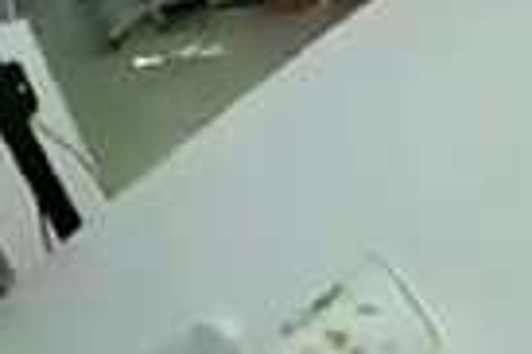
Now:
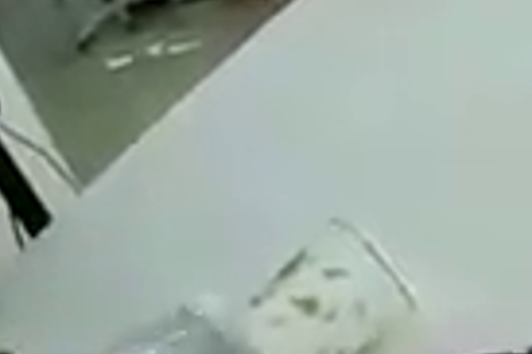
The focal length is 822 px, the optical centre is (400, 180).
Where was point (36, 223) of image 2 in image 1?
[66, 226]
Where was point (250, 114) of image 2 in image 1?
[288, 137]
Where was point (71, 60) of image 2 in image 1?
[101, 55]
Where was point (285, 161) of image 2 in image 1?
[321, 189]
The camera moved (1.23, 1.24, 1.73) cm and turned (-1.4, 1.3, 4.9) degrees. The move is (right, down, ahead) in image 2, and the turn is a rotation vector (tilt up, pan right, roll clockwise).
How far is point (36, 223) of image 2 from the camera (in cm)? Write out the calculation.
In image 1: (66, 226)
Lens distortion: too large to triangulate
Depth ≈ 88.7 cm
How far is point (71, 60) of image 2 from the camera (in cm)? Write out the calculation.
In image 1: (101, 55)
Lens distortion: too large to triangulate
Depth ≈ 461.6 cm
